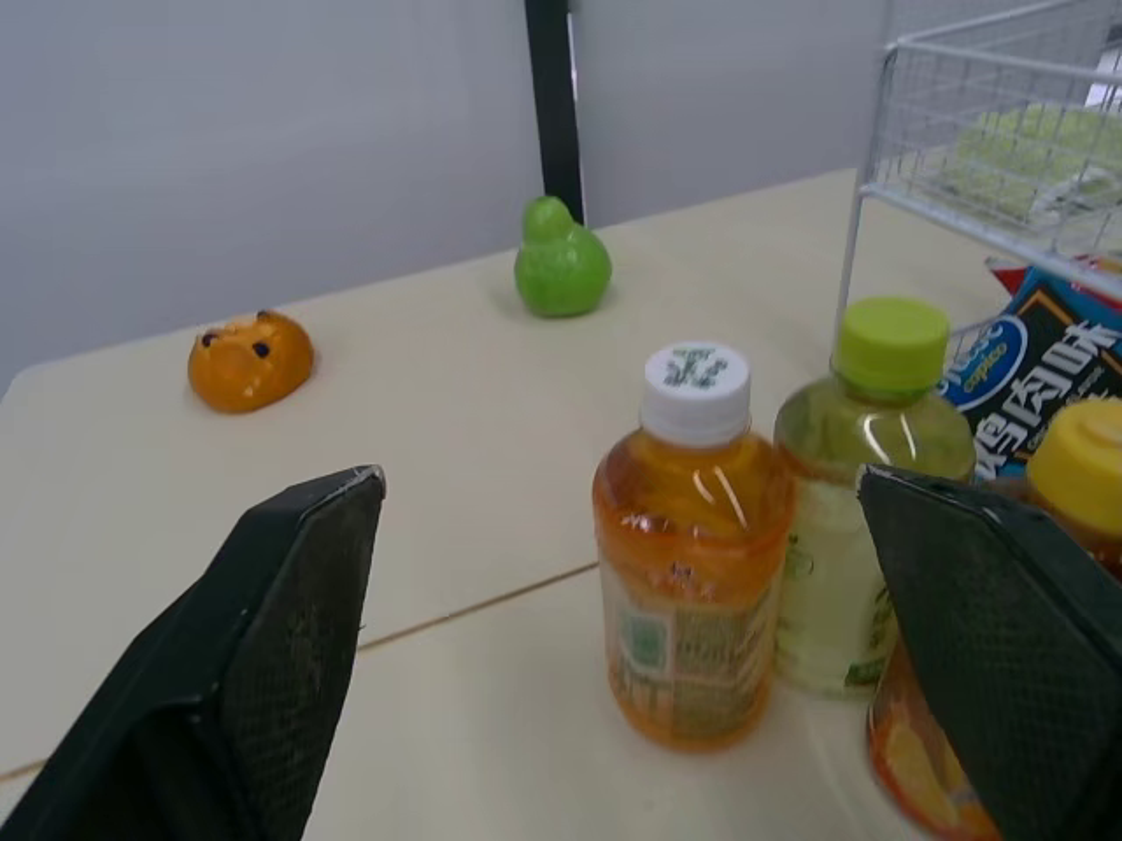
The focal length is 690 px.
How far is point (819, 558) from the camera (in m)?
0.23
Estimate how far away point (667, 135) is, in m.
0.80
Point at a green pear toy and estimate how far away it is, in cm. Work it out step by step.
Location: (563, 267)
Endpoints: (563, 204), (563, 316)
Apparent size = 316 - 204 = 112 px
Actual size ≈ 8.3 cm
Distance = focal length × actual size / apparent size = 690 × 8.3 / 112 = 51.1 cm
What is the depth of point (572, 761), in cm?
25.9
